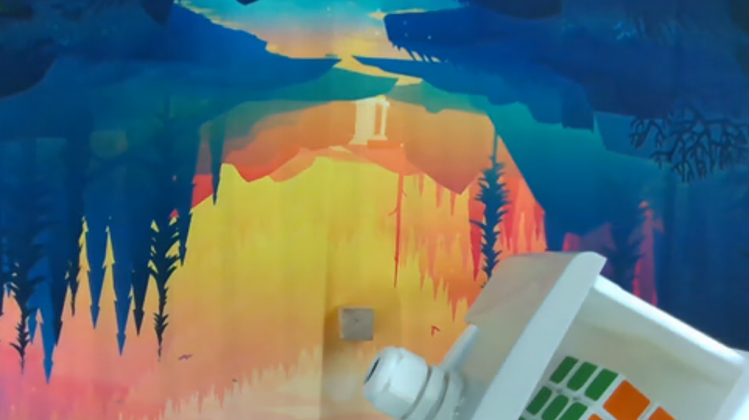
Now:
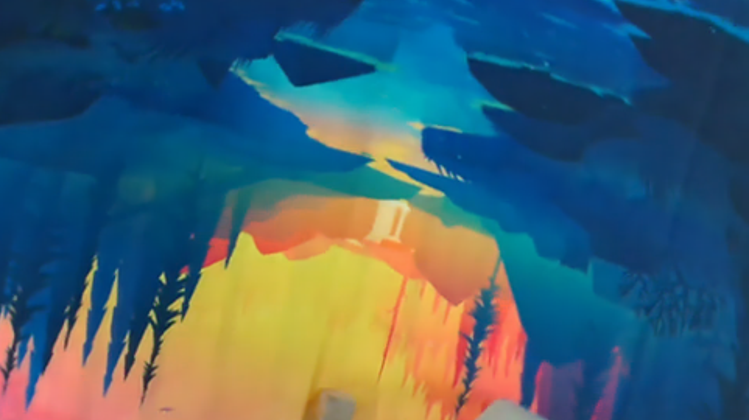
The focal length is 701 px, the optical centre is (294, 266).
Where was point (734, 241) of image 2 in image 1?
[747, 63]
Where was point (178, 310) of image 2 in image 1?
[176, 255]
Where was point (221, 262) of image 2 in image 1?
[209, 198]
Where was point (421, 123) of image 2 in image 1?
[381, 12]
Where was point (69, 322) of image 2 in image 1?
[71, 288]
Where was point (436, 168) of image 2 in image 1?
[408, 55]
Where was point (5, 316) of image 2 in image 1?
[9, 294]
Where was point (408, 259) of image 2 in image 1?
[399, 154]
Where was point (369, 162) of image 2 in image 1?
[337, 63]
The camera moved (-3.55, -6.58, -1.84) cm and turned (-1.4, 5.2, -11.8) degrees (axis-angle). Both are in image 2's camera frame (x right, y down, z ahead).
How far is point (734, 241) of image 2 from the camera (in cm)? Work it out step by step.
Same point in image 1: (747, 63)
Lens distortion: small
With the camera's turn undone = (747, 63) rotated by (1.4, -5.2, 11.8) degrees = (695, 142)
Disparity in y = 142 − 241 = -99 px
Pixels from centre = 142 − 266 = -124 px
Depth = (focal length × move down − pixels from centre × move ahead) ÷ disparity = (701 × (-6.58) − (-124) × (-1.84)) ÷ (-99) = (-4612.58 − 228.16) ÷ (-99) = -4840.74 ÷ (-99) = 48.9 cm
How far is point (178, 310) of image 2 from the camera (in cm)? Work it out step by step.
Same point in image 1: (176, 255)
Lens distortion: small
With the camera's turn undone = (176, 255) rotated by (1.4, -5.2, 11.8) degrees = (116, 207)
Disparity in y = 207 − 310 = -103 px
Pixels from centre = 207 − 266 = -59 px
Depth = (focal length × move down − pixels from centre × move ahead) ÷ disparity = (701 × (-6.58) − (-59) × (-1.84)) ÷ (-103) = (-4612.58 − 108.56) ÷ (-103) = -4721.14 ÷ (-103) = 45.8 cm
